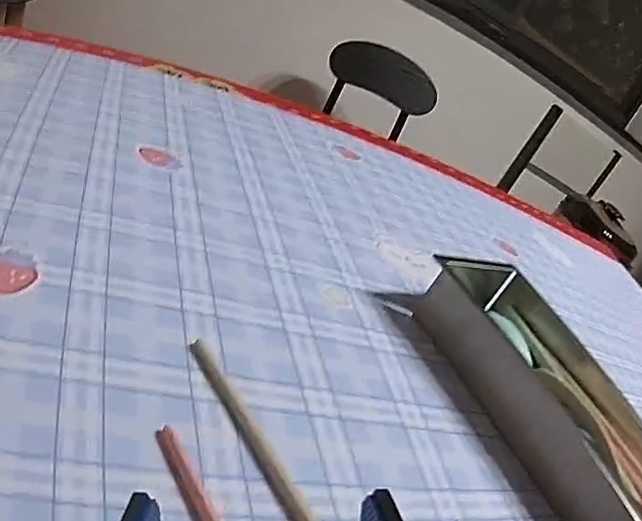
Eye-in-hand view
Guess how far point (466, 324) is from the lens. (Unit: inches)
12 in
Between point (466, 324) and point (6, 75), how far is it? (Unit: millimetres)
360 mm
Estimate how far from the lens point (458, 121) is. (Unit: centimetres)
151 cm
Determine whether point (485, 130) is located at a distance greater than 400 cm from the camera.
no
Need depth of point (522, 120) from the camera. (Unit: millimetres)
1554 mm
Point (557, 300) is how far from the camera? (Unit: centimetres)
51 cm
